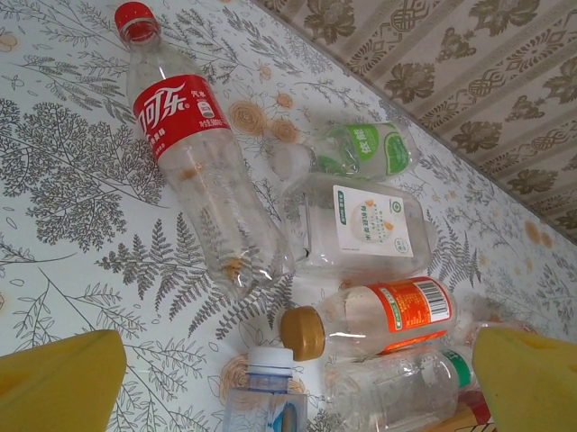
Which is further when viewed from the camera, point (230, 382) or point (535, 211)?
point (535, 211)

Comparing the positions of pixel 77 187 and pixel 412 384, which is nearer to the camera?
pixel 77 187

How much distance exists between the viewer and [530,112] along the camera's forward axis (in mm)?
475

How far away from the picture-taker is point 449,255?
43.9 centimetres

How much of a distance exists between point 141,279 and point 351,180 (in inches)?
7.52

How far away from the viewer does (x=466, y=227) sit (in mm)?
477

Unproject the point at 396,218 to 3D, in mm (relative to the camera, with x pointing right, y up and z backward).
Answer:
(99, -2, -333)

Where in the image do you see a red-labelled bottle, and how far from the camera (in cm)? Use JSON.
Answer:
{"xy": [180, 117], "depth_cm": 24.3}

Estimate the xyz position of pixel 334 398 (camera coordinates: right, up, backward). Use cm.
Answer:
(3.6, -15.0, -28.8)

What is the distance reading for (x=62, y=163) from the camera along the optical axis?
0.251m

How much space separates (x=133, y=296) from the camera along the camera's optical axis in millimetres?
246

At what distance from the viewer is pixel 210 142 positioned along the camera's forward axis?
0.815ft

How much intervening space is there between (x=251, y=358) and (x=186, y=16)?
32.9cm

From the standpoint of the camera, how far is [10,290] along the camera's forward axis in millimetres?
213

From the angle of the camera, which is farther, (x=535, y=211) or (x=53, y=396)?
(x=535, y=211)

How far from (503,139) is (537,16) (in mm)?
183

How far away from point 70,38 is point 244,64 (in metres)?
0.157

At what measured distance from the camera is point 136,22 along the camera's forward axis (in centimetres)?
26.9
